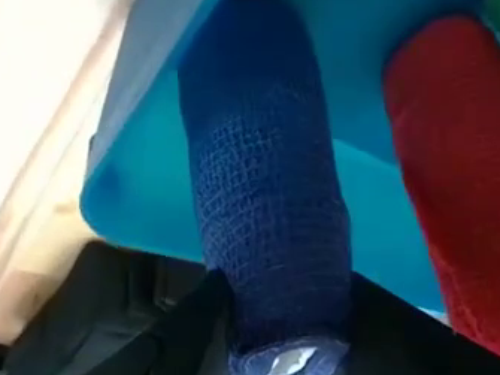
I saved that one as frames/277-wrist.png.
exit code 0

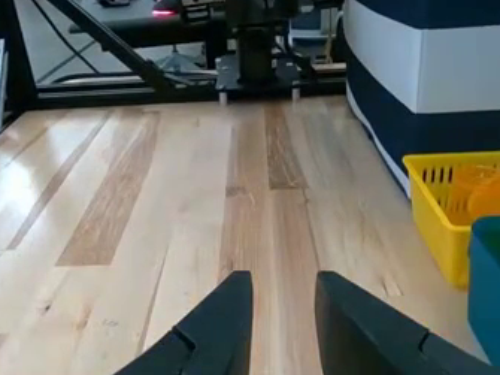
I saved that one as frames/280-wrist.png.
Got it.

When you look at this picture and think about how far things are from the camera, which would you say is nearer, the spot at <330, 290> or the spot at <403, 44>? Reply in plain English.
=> The spot at <330, 290> is closer.
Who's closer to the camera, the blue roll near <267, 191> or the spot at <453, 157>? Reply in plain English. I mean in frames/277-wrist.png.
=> I'd say the blue roll near <267, 191>.
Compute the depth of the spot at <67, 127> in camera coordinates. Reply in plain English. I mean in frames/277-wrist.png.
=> It's 7.1 in away.
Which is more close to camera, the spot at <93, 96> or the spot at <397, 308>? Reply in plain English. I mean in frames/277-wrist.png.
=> The spot at <397, 308>, it seems.
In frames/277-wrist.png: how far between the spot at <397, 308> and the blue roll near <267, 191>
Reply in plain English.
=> Around 1.3 in.
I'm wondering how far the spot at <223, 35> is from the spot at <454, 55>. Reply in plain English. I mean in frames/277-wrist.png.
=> 2.9 in
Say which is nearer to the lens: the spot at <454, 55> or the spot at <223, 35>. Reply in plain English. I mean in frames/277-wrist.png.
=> The nearer one is the spot at <223, 35>.
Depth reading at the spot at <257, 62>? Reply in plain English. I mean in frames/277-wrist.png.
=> The depth is 4.6 in.
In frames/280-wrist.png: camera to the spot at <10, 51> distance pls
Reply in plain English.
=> Around 27.8 in.
